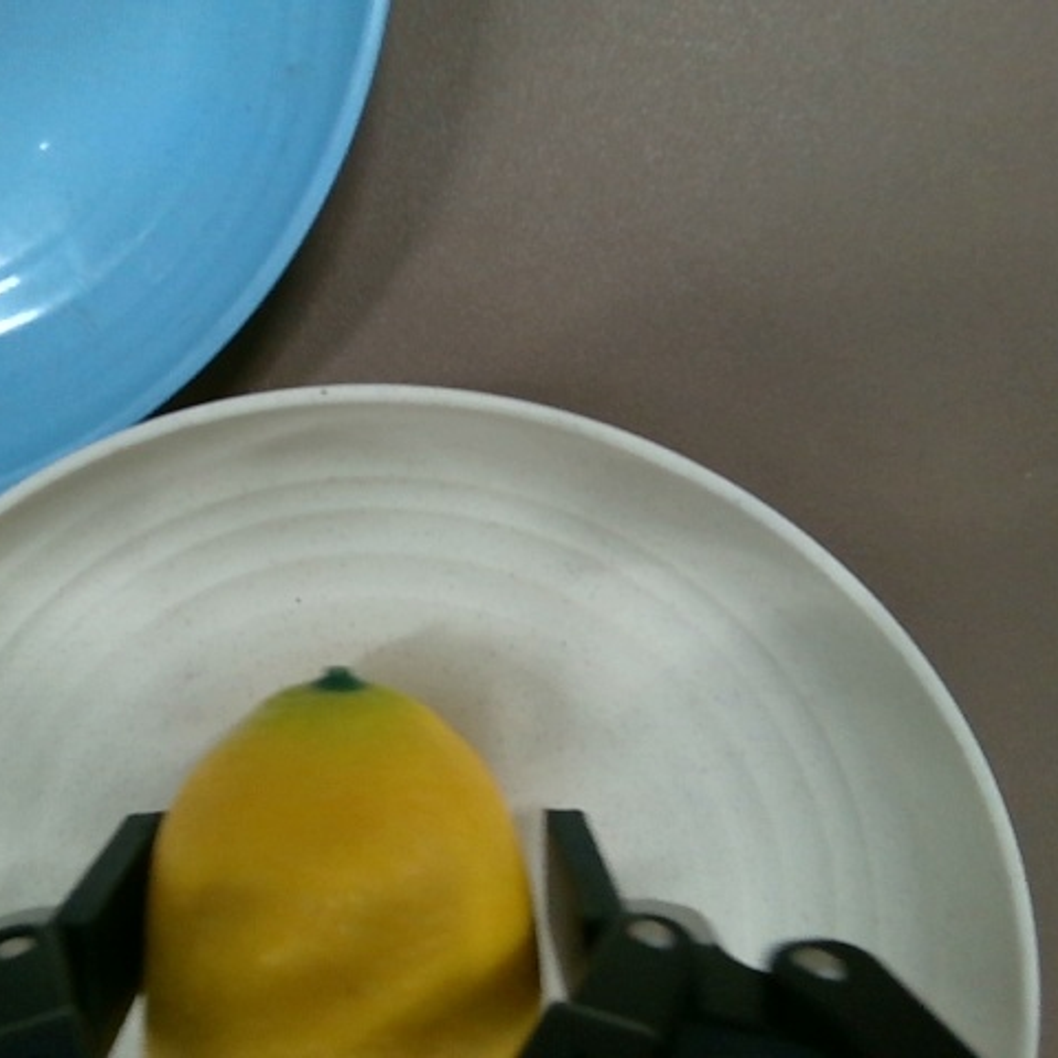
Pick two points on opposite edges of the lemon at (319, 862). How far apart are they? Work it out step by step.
True size ≈ 5.5 cm
Opposite edges: (153, 862), (523, 862)
Size in pixels = 523 - 153 = 370 px
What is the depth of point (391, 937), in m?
0.110
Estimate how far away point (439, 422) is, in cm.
14.2
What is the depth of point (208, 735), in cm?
16.8
